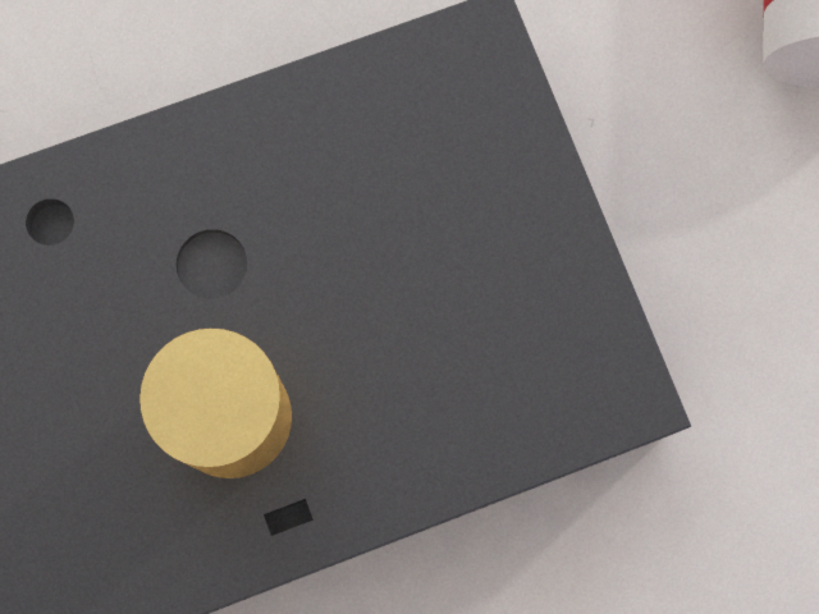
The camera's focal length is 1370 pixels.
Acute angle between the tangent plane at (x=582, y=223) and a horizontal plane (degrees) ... 0
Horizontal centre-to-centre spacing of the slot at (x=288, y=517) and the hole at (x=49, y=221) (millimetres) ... 99
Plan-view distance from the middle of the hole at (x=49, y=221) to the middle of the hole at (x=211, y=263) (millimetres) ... 44
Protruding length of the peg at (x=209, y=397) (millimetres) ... 45
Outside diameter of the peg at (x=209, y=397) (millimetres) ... 31
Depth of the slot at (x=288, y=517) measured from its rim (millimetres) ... 11
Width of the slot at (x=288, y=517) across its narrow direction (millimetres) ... 6
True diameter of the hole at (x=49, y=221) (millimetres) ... 13
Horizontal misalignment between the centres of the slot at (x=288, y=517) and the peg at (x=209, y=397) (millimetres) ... 29
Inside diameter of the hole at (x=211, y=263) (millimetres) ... 18
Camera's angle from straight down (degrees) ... 10
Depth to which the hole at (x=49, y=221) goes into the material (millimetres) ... 6
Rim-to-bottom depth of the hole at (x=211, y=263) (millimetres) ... 3
